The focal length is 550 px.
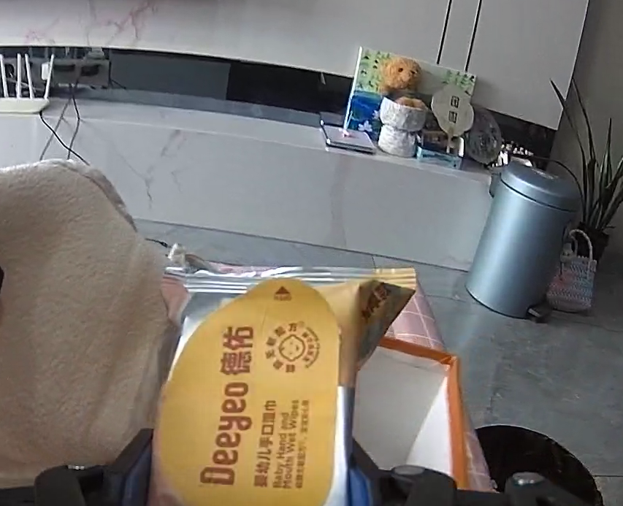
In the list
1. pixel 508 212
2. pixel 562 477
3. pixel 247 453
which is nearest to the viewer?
pixel 247 453

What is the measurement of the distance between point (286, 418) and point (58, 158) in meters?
1.609

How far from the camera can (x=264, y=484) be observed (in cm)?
10.7

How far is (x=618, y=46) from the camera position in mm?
1634

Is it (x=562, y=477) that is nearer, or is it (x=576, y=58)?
(x=562, y=477)

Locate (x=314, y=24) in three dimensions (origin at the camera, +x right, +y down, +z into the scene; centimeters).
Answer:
(2.3, -71.9, 161.7)

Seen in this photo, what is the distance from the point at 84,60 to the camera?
5.271ft

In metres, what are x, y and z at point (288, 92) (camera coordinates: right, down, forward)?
(-0.067, -0.520, 1.717)

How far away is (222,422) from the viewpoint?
11.7 centimetres

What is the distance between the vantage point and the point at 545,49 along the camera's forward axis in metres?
1.645

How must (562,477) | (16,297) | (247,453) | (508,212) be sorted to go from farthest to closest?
(508,212) → (562,477) → (16,297) → (247,453)

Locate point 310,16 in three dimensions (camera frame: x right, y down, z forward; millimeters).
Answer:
(13, -742, 1603)

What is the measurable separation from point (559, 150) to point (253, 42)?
1.109 metres

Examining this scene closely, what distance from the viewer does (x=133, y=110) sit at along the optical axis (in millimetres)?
1603

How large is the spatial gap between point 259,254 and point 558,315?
955 mm

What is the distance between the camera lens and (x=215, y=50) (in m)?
1.643

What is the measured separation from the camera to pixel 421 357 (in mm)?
344

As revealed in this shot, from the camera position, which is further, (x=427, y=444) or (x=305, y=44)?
(x=305, y=44)

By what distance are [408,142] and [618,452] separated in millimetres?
1058

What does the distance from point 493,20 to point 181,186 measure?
113.2 cm

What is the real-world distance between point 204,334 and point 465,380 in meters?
1.227

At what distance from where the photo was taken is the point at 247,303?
0.134 m

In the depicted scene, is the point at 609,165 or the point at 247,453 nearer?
the point at 247,453
